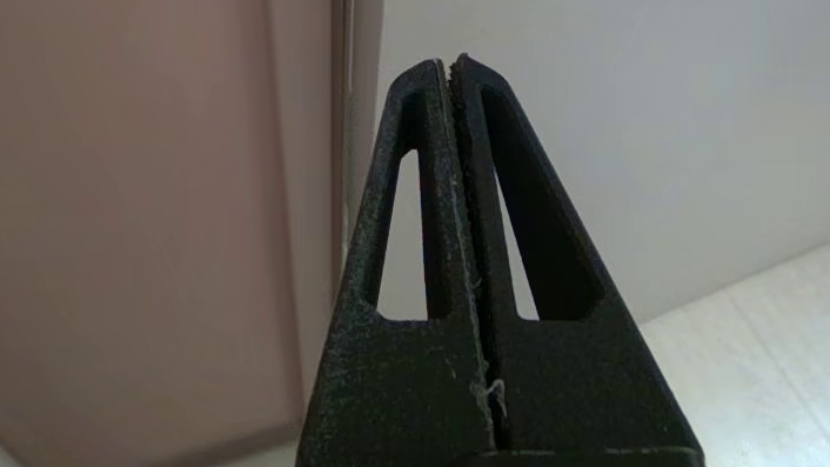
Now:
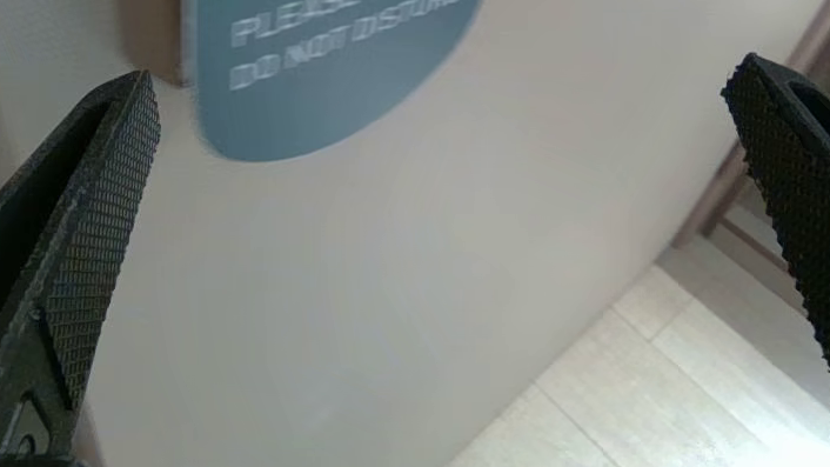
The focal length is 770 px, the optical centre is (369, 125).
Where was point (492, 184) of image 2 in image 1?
[728, 3]
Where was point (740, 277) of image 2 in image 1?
out of view
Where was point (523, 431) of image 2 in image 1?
[703, 327]
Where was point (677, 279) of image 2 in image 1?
out of view
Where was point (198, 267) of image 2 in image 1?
out of view
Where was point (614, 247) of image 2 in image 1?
out of view
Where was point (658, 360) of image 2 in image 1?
out of view
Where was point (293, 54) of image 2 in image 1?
out of view
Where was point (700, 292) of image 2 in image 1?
out of view
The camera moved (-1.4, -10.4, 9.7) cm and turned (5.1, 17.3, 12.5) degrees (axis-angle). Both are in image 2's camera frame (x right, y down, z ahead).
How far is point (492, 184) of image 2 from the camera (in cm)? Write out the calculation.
In image 1: (728, 3)
Lens distortion: small
Corrected for the turn = (728, 3) rotated by (-5.1, -17.3, -12.5) degrees = (448, 36)
Disparity in y = 36 - 184 = -148 px
Pixels from centre = 36 - 125 = -89 px
Depth = (focal length * move down - pixels from centre * move ahead) / disparity = (770 * (-10.4) - (-89) * 9.7) / (-148) = (-8008 - (-863.3)) / (-148) = -7144.7 / (-148) = 48.3 cm
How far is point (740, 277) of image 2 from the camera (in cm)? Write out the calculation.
In image 1: out of view, so can't triangulate
Depth by eye ~ 119.5 cm
